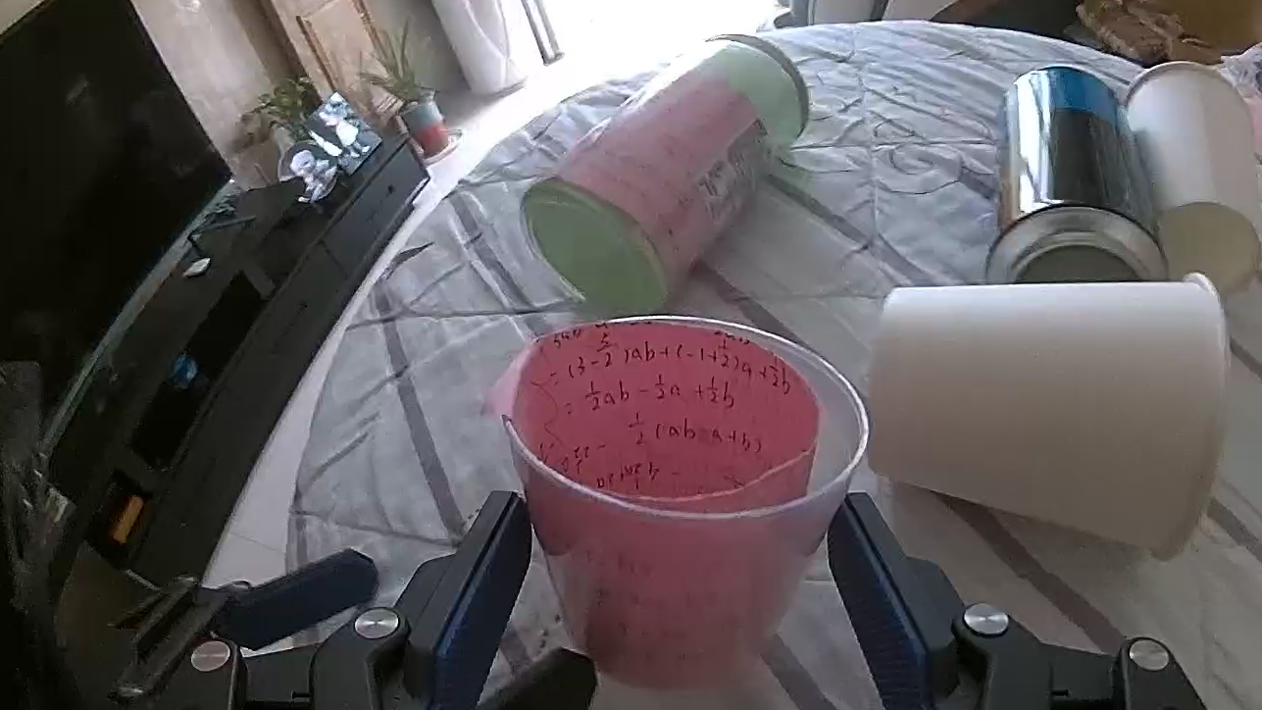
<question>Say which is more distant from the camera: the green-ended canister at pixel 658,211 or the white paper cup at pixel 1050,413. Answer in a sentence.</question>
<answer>Seen from the camera, of the green-ended canister at pixel 658,211 and the white paper cup at pixel 1050,413 the further one is the green-ended canister.</answer>
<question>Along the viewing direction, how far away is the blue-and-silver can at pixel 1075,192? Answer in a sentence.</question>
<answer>The blue-and-silver can at pixel 1075,192 sits 15 centimetres from the camera.</answer>
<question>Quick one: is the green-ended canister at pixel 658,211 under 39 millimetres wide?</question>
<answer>No</answer>
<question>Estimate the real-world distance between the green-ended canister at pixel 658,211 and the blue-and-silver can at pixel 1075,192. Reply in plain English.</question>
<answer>Straight-line distance, the green-ended canister at pixel 658,211 to the blue-and-silver can at pixel 1075,192: 14 centimetres.</answer>
